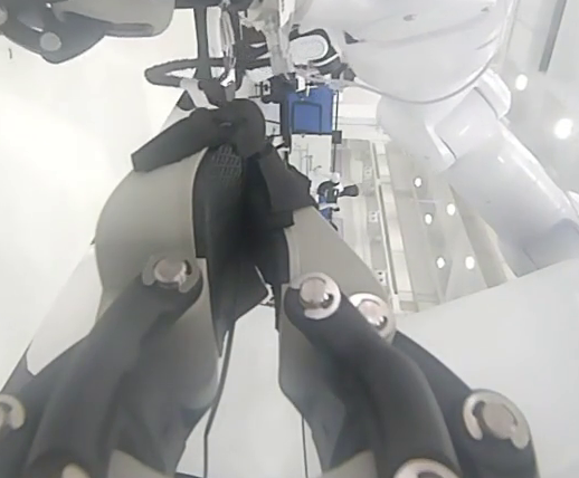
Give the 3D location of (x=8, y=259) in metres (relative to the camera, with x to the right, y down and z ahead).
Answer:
(-0.213, 0.012, 0.366)

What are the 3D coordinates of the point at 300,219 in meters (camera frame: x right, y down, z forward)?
(0.002, -0.005, 0.110)

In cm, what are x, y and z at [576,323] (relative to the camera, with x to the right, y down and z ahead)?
(24.3, 6.5, 46.3)

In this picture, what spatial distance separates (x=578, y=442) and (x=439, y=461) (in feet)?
1.327

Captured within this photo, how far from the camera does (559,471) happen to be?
408 millimetres

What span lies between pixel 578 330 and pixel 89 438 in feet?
1.557

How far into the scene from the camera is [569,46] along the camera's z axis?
564.7 cm

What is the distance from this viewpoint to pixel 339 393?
0.085m

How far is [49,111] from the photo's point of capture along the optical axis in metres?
0.396

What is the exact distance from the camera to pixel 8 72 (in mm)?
338

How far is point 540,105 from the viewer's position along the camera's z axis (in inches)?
235.50

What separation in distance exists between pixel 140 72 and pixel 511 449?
1.963ft

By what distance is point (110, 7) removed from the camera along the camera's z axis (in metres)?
0.192

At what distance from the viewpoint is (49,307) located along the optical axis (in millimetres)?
433

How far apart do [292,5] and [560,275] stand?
0.422 meters

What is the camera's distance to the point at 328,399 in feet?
0.290
